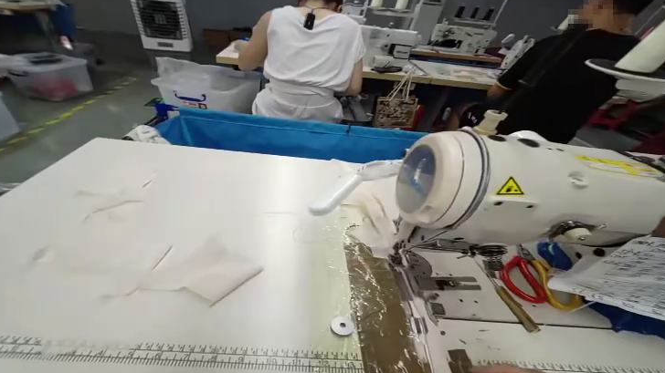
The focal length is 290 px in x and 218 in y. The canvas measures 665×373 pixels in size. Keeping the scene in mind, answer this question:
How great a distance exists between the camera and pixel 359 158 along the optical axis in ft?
3.088

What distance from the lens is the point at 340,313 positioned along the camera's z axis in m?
0.312

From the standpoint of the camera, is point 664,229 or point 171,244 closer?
point 664,229

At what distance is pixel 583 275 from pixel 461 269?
133 millimetres

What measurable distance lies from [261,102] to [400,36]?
75.2 cm

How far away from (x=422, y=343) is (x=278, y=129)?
75.7 centimetres

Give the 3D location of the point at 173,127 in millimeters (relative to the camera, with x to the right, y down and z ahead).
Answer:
(-478, -234, 856)

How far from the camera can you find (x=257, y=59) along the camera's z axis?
3.909 ft

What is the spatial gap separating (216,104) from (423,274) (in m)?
1.359

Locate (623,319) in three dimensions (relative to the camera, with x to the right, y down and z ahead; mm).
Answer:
(361, 221, 373)

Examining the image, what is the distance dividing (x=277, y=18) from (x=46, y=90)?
1.875 metres

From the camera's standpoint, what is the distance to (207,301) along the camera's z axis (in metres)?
0.296

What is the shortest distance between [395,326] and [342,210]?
0.806 ft

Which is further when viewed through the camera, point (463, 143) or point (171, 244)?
point (171, 244)

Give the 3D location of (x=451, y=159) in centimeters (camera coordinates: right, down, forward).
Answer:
(8.9, -2.6, 23.2)

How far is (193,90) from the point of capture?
1.280m

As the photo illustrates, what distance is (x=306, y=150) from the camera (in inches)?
35.05

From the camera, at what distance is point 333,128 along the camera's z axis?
90.3 cm

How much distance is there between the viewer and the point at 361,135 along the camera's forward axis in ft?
2.986

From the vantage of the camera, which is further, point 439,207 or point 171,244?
point 171,244

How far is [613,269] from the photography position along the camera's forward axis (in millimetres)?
295
